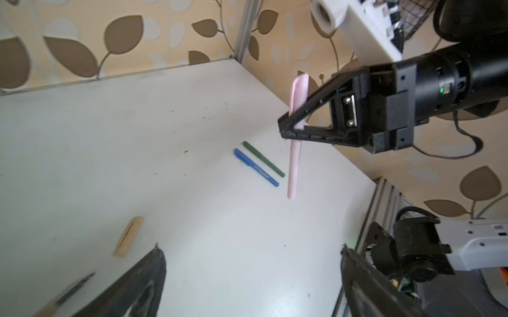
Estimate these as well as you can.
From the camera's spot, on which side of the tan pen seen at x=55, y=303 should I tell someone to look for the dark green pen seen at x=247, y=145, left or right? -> right
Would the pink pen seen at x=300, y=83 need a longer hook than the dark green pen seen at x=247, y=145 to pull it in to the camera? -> no
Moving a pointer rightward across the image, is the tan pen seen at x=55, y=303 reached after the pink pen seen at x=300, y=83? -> no
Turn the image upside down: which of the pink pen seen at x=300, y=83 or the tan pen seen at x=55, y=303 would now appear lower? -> the pink pen
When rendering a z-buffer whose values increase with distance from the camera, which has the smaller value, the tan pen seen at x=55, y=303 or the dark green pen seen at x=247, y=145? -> the tan pen
